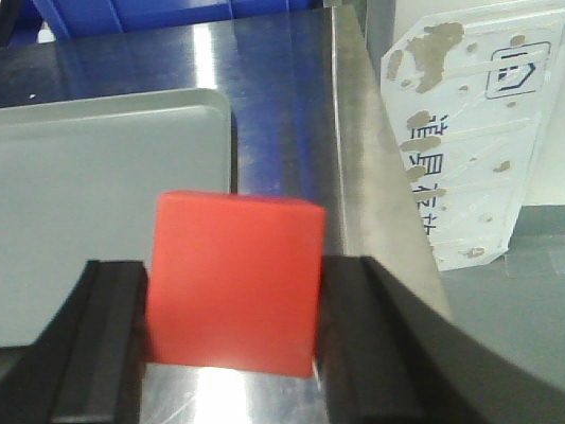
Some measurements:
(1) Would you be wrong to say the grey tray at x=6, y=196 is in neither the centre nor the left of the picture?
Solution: yes
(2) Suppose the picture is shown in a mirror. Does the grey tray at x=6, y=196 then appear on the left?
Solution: no
